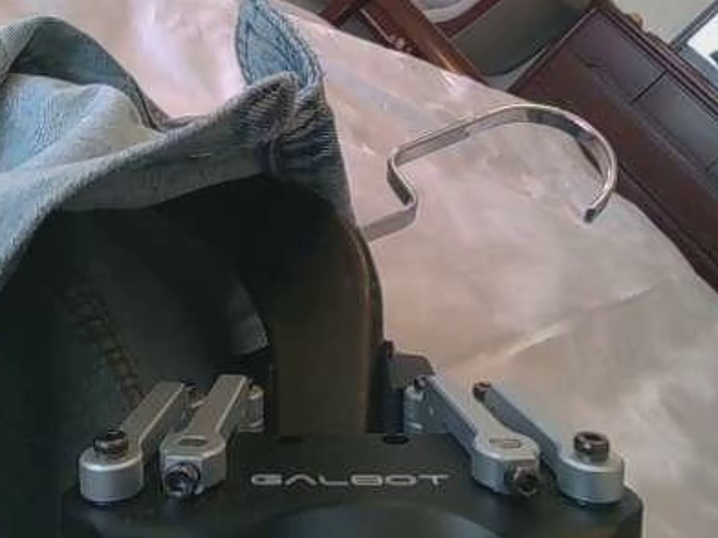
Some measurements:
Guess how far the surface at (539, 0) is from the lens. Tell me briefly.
That's 282.4 cm.
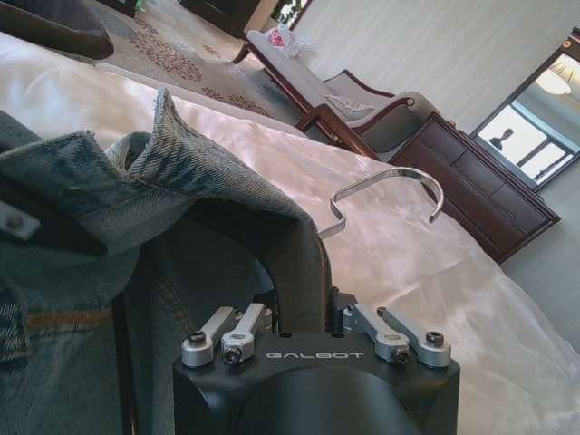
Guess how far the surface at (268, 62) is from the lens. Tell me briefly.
That's 342.1 cm.
